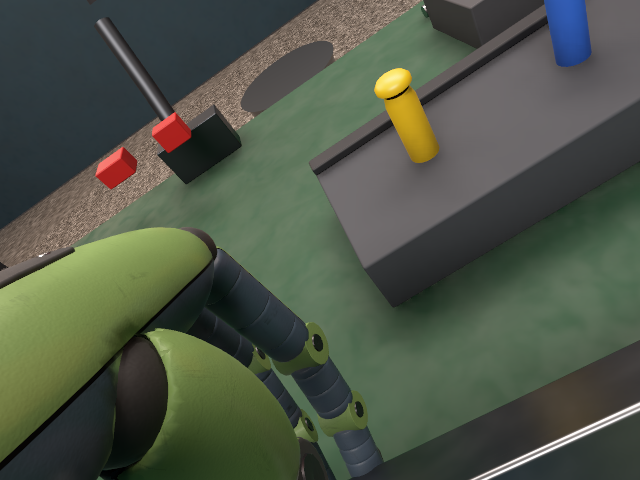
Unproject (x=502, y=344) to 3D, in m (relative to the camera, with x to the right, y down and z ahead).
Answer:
(0.107, 0.061, 0.259)

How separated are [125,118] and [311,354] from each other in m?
4.647

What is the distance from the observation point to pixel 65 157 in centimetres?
431.6

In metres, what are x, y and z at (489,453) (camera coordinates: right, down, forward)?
(0.052, 0.066, 0.137)

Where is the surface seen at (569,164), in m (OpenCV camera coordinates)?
(0.155, -0.047, 0.275)

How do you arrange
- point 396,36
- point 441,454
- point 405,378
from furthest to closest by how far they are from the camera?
point 396,36 → point 405,378 → point 441,454

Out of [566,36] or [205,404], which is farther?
[566,36]

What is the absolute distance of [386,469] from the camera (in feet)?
0.522

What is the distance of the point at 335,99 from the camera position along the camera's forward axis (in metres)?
0.571

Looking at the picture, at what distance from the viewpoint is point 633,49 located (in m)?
0.286

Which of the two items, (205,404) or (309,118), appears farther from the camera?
(309,118)

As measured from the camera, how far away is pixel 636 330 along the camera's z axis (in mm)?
229

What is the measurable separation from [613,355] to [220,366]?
0.135 m

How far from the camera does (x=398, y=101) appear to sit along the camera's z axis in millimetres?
289

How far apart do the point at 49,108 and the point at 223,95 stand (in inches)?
66.78

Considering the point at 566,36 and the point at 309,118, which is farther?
the point at 309,118

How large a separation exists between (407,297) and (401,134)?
114 mm

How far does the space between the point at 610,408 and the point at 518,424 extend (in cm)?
2.7

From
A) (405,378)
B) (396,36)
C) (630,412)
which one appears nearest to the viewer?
(630,412)

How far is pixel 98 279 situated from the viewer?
3.14 inches

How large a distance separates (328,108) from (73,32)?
4112mm

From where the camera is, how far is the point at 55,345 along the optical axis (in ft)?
0.206

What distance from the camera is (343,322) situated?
33.0 cm
